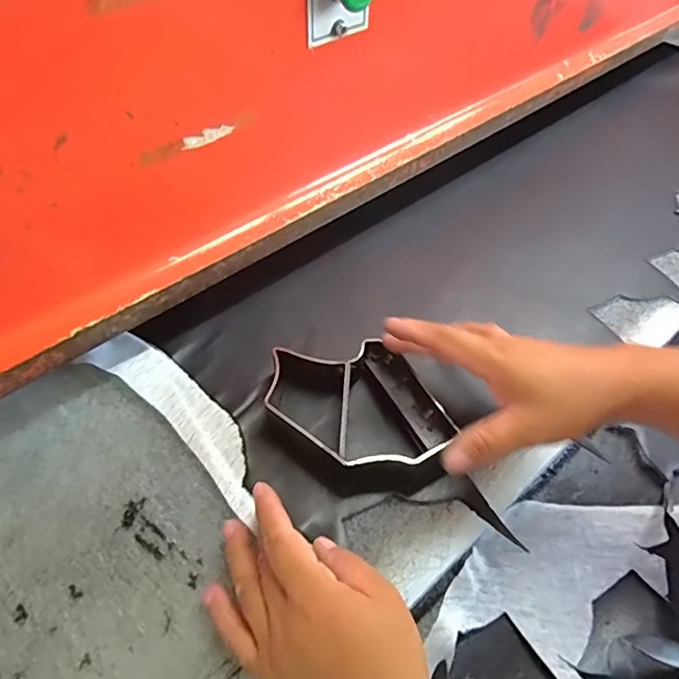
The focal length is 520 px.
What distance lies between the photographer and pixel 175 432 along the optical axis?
39.0cm

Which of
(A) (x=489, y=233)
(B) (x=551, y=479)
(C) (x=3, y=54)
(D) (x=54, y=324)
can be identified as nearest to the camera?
(C) (x=3, y=54)

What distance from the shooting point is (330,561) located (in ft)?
1.003

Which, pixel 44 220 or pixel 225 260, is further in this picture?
pixel 225 260

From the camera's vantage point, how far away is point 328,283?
19.32 inches

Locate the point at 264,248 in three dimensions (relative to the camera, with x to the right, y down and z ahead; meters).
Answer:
(-0.065, -0.079, 0.445)

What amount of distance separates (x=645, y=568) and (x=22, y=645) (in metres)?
0.409

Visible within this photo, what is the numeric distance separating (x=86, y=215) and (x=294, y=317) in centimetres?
18.7

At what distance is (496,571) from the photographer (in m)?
0.371

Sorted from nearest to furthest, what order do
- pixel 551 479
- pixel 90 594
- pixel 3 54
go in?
pixel 3 54
pixel 90 594
pixel 551 479

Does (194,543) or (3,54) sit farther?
(194,543)

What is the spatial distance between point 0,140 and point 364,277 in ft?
0.982

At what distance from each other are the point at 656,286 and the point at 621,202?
130 mm

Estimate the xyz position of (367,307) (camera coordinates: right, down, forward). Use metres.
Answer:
(0.026, -0.029, 0.469)

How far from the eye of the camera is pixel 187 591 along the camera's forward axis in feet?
1.069

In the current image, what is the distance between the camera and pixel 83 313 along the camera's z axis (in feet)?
1.208

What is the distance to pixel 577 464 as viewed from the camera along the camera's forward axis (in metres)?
0.427

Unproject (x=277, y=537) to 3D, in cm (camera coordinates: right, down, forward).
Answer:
(-3.4, 11.0, 28.7)

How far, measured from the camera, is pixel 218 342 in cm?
44.3

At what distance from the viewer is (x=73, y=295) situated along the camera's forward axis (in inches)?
14.14

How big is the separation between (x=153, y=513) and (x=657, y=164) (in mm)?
679

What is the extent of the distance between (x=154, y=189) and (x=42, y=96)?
0.094 meters

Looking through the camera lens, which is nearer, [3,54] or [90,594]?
[3,54]
